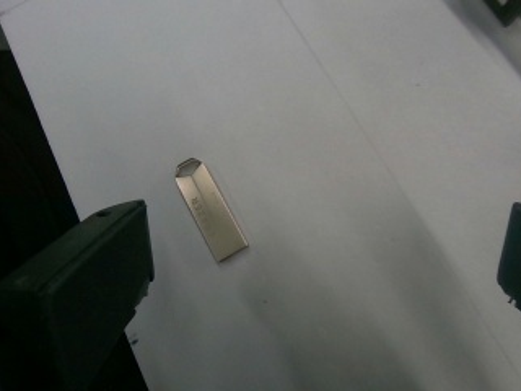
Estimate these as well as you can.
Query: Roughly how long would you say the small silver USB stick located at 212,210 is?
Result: 3.9 centimetres
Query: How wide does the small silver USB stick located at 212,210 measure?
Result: 1.3 centimetres
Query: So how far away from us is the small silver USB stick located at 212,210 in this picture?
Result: 13.0 centimetres
